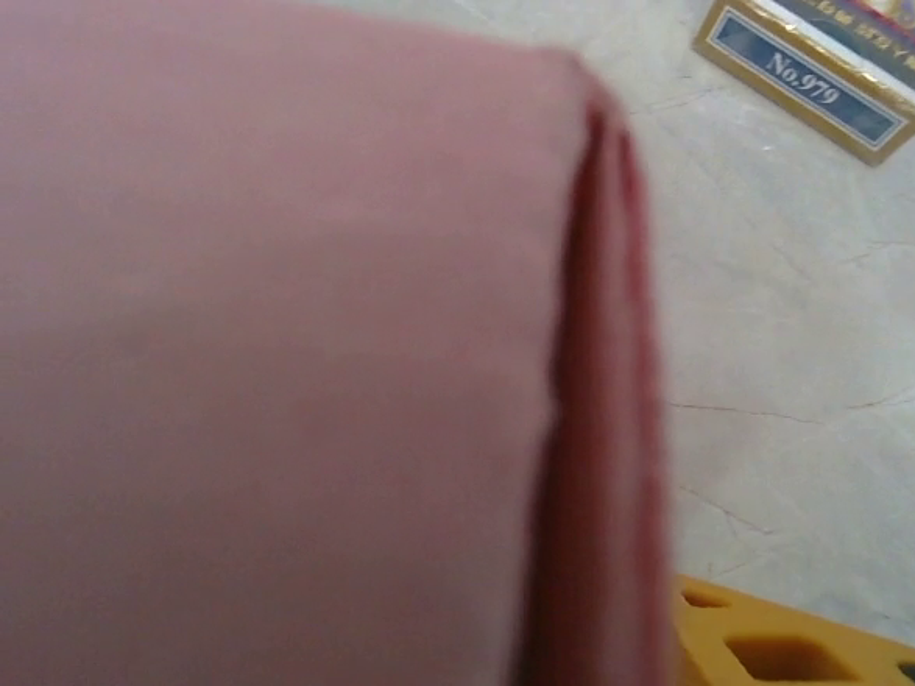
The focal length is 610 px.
Check whether the end effector's approach axis comes within 5cm of the packet at (826, 63). Write 1 for yes and 0 for no. -> 0
Tool tip moves 20cm along its heading. Still short of the packet at (826, 63) afterwards? Write 1 for yes and 0 for no. -> 0
